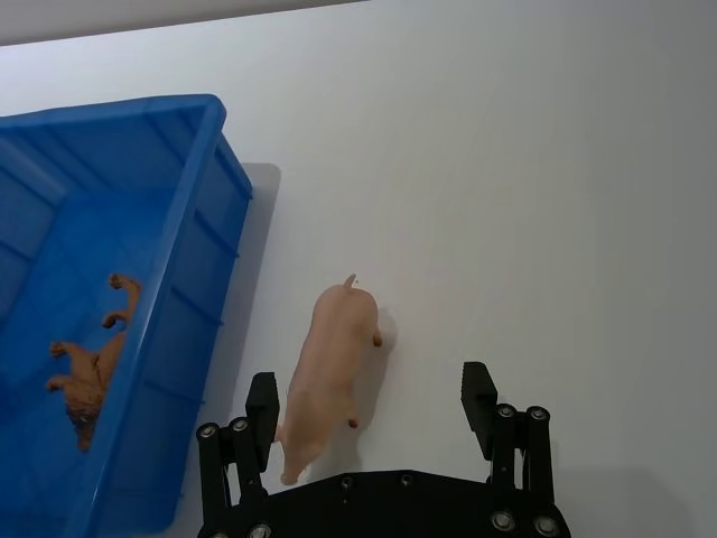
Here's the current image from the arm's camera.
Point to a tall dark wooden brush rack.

not in view

What depth would a depth sensor at the camera report for the white table located at (538, 168)? No need to be exact.

~283 mm

distance camera the pale pink pig
No need to be exact.

~197 mm

